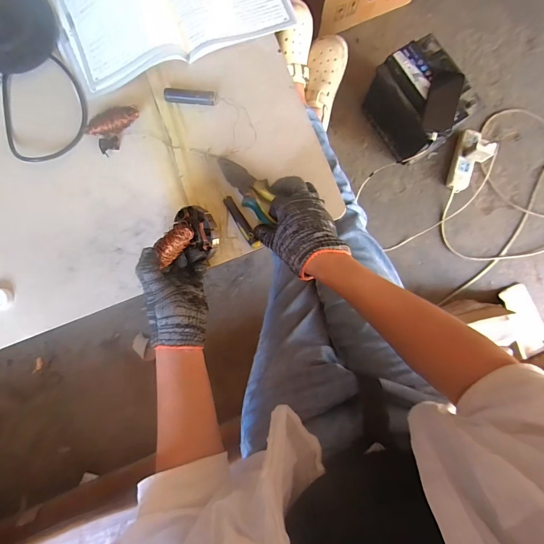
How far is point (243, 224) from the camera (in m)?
0.473
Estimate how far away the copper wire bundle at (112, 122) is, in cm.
48.2
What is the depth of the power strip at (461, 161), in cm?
93.0
